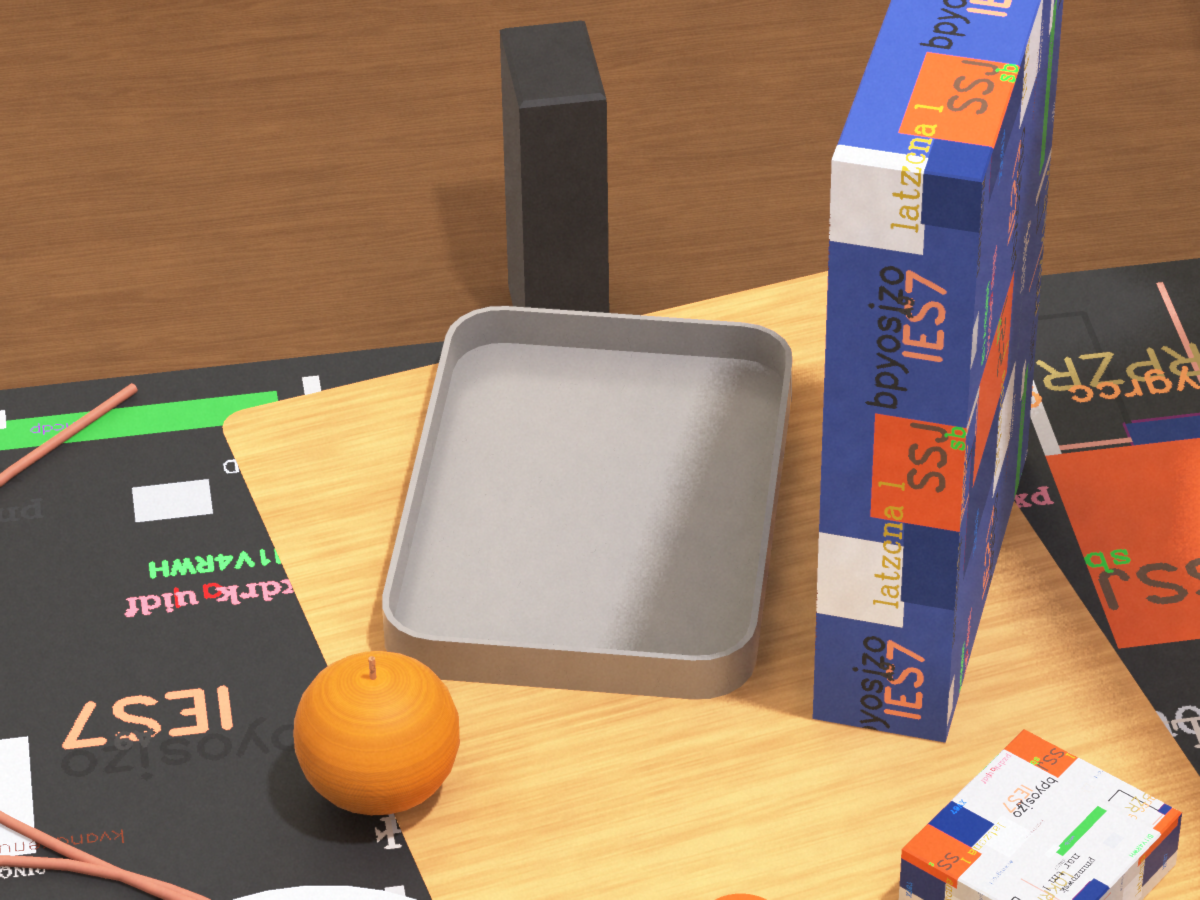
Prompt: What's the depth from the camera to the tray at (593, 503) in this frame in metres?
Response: About 1.6 m.

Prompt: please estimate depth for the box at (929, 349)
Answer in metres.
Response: That's 1.4 m.

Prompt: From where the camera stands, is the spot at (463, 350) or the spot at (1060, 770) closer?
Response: Going with the spot at (1060, 770).

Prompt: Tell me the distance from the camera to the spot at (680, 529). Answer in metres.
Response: About 1.6 m.

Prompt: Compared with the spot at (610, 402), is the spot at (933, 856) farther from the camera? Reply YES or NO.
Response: NO

